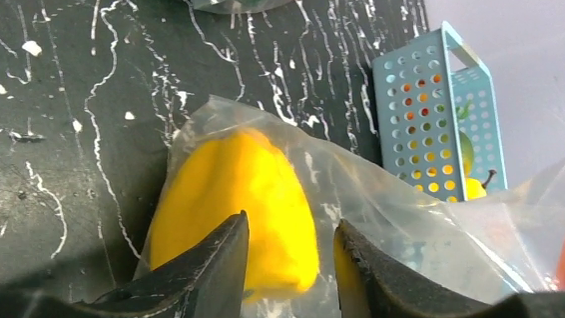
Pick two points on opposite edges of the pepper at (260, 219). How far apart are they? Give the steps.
Real span ≈ 7.3 cm
Edge pixels: (167, 187), (315, 238)
Span in pixels = √((315 − 167)² + (238 − 187)²) = 157 px
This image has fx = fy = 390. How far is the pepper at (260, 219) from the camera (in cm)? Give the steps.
Distance = focal length × real span ÷ span in pixels = 390 × 7.3 ÷ 157 = 18.1 cm
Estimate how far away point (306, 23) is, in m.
0.338
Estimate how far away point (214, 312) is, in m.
0.090
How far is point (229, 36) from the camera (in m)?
0.259
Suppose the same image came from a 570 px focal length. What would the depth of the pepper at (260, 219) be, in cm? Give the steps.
Distance = focal length × real span ÷ span in pixels = 570 × 7.3 ÷ 157 = 26.5 cm
